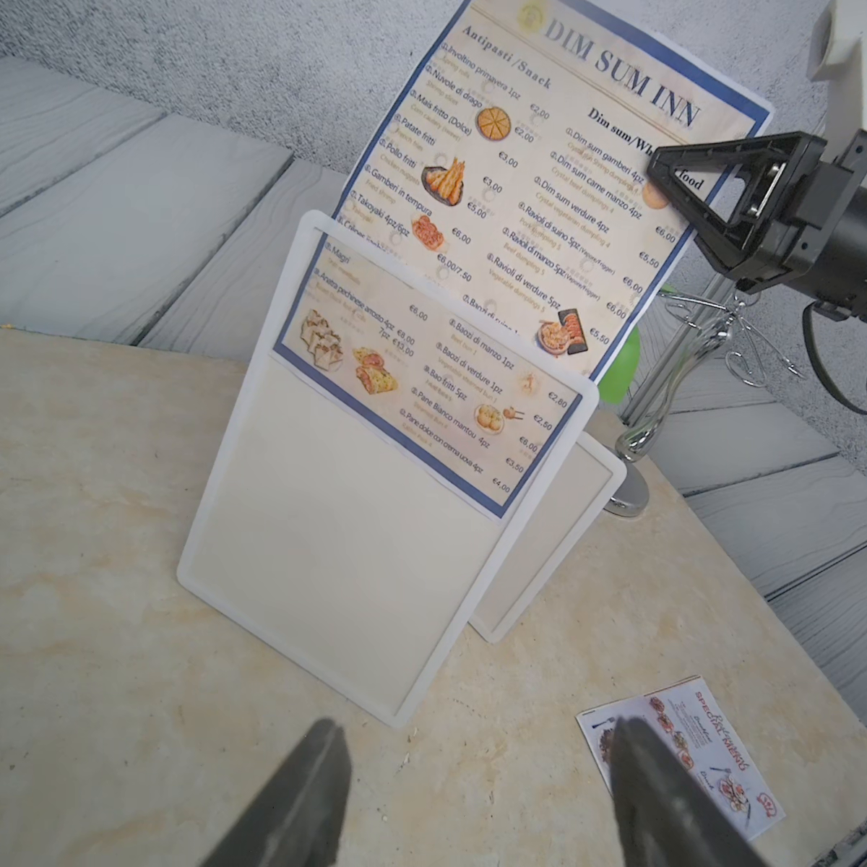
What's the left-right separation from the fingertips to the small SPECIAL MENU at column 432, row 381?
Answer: left: 2.2 cm
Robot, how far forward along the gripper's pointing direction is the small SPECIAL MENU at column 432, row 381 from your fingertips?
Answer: about 24.5 cm
